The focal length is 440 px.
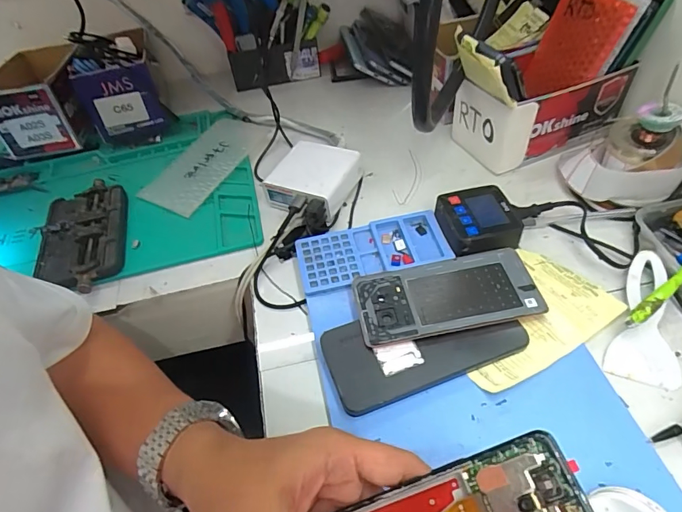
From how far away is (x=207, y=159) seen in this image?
22.89 inches

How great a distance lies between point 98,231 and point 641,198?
0.594 m

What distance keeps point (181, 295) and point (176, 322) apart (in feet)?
0.161

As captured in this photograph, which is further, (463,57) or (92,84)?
(92,84)

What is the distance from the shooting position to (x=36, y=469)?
248 mm

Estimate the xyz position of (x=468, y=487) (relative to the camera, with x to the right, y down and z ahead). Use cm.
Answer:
(6.4, 11.5, 22.1)

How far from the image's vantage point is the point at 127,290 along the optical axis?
1.525 feet

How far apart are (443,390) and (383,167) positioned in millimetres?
314

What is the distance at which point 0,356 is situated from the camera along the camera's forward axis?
254 mm

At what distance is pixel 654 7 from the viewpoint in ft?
1.490

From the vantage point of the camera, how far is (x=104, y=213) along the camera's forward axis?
0.525 meters

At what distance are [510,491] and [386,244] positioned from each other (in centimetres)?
28.0

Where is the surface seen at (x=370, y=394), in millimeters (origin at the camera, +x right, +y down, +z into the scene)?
(23, 108, 347)

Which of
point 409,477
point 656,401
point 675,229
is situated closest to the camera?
point 409,477

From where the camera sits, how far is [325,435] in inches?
9.92

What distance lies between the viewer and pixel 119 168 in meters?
0.615

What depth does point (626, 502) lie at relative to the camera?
0.293m

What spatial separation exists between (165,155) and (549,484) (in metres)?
0.598

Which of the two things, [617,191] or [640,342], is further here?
[617,191]

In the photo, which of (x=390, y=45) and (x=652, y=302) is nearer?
(x=652, y=302)

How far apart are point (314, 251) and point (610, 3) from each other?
0.391 m

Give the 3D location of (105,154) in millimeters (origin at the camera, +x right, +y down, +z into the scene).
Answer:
(-336, -145, 630)

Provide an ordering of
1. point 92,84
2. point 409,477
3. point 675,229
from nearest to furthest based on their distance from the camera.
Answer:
point 409,477
point 675,229
point 92,84
